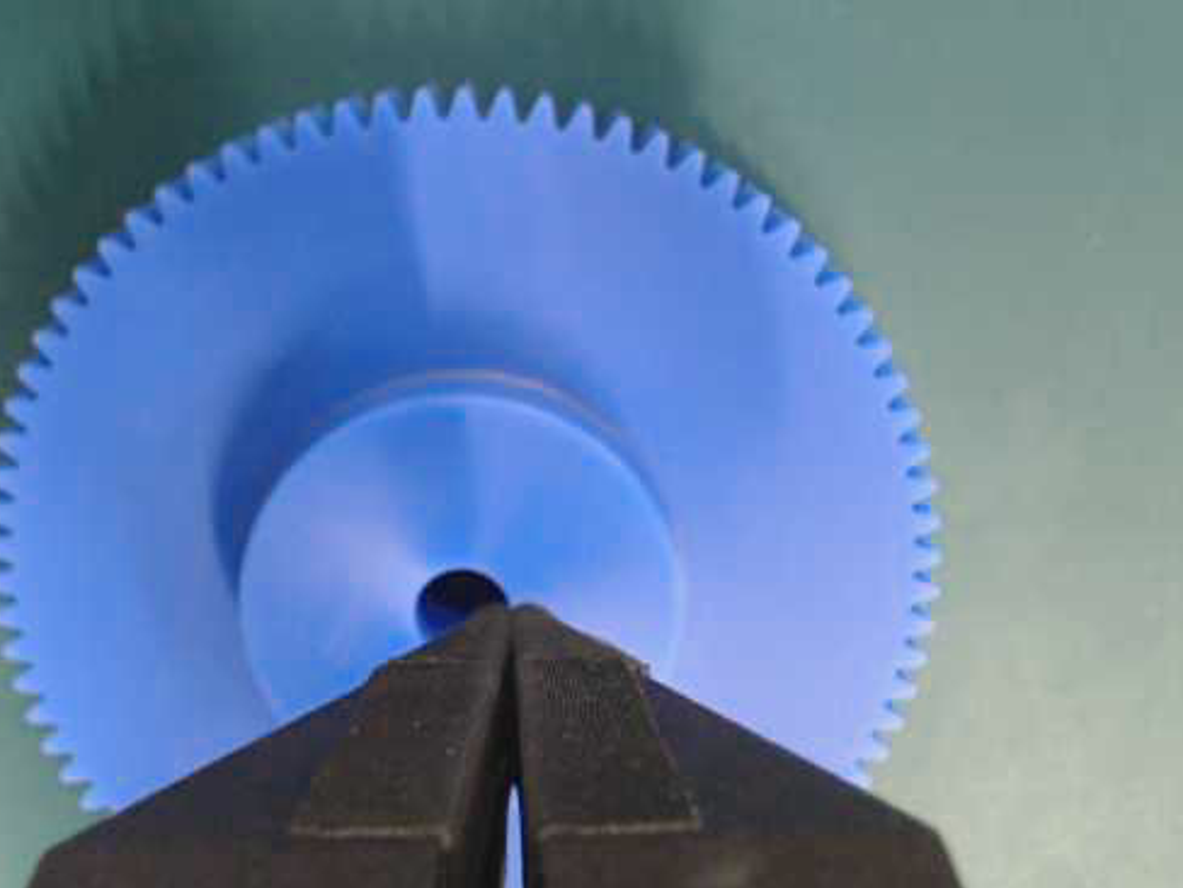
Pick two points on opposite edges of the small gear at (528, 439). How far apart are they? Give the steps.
True size ≈ 12.0 cm
Opposite edges: (4, 458), (917, 425)
Size in pixels = √((917 − 4)² + (458 − 425)²) = 914 px
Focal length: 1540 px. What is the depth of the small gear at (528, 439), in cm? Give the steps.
Distance from the camera = focal length × true size / size in pixels = 1540 × 12.0 / 914 = 20.2 cm
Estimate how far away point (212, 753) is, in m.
0.215
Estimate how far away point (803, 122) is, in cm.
20.2
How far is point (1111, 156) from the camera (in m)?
0.204
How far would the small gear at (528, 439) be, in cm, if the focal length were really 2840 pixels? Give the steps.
Distance from the camera = focal length × true size / size in pixels = 2840 × 12.0 / 914 = 37.3 cm
